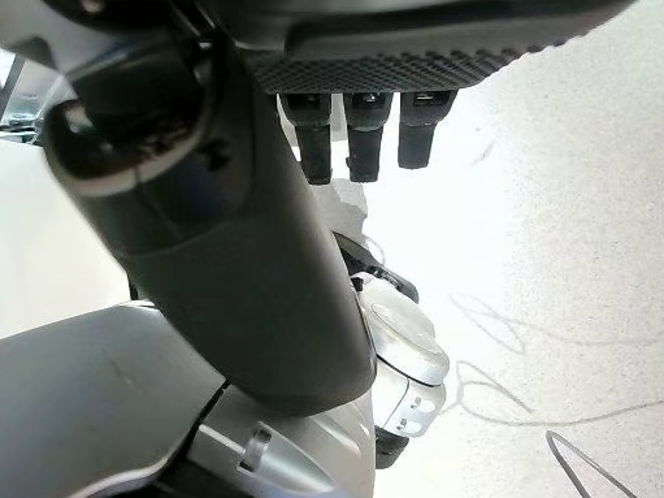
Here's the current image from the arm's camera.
How much distance separates the camera from the surface at column 450, row 76 (millimetres)? 72 mm
Guess how far the surface at column 257, row 202 is from the lens. In millimetres, please. 61 mm
What's the distance from my viewpoint to the surface at column 432, row 350 (millimetres)? 314 mm
I want to know how far the surface at column 533, row 173 is from the camera. In millimetres, please. 660 mm
